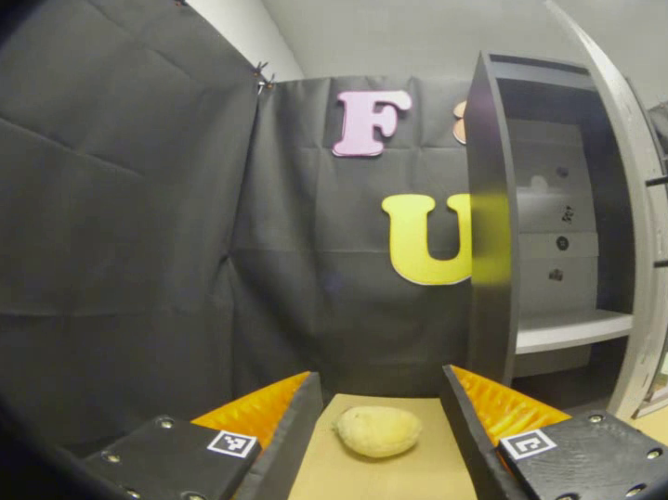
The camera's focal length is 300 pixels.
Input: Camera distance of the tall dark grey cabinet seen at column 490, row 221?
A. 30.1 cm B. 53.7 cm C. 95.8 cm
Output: B.
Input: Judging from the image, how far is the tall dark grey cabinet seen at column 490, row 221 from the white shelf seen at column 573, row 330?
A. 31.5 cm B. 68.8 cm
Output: A.
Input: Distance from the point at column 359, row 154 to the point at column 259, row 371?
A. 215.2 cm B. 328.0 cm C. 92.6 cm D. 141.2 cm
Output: C.
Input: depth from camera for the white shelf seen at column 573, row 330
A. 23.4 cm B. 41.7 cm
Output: B.
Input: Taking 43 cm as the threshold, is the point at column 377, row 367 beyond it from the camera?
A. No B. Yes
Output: B.
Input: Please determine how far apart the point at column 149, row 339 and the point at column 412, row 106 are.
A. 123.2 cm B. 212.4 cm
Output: A.
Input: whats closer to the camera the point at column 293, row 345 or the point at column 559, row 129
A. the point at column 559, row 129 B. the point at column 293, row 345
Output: A.
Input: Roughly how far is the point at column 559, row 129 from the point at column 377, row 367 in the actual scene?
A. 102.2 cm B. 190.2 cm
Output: A.
